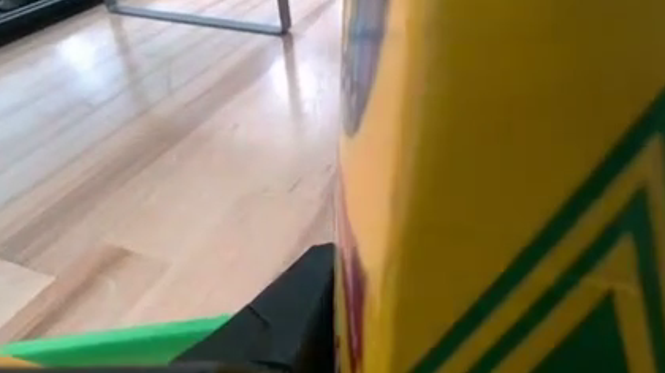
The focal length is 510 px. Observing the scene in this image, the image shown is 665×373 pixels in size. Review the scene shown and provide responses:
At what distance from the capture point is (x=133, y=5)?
23.02 inches

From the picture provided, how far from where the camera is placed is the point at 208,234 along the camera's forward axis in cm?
25.9

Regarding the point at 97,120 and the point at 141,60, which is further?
the point at 141,60

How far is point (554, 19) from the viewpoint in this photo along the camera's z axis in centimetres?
4.2

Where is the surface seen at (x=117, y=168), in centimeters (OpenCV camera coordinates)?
(-13.0, -1.1, 31.5)

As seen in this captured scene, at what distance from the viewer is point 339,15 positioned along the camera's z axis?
1.688 ft

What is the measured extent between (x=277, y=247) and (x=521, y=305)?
205mm

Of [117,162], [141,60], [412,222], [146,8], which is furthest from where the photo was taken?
[146,8]

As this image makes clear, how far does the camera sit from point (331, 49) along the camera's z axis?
1.451ft

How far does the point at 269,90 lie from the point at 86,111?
135mm

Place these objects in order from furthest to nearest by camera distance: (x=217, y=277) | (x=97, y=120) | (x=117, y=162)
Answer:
(x=97, y=120)
(x=117, y=162)
(x=217, y=277)

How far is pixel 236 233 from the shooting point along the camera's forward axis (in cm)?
25.8

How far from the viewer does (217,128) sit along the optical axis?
1.132 feet

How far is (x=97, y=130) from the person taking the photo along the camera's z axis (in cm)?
35.7

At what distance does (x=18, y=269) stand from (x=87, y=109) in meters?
0.168

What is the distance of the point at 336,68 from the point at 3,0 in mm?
3297

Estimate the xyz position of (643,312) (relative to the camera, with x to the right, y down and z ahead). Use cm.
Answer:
(2.9, 1.2, 4.6)

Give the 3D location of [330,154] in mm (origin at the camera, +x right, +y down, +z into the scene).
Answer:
(-1, -20, 310)

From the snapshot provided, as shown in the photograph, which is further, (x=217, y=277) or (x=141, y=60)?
(x=141, y=60)

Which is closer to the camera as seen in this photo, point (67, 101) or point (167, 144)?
point (167, 144)

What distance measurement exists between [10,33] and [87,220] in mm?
345

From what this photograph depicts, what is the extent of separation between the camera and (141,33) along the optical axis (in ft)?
1.664
